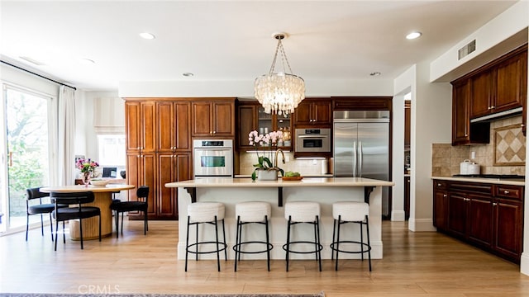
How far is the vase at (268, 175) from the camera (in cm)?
351.4
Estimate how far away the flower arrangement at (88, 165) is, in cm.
451.2
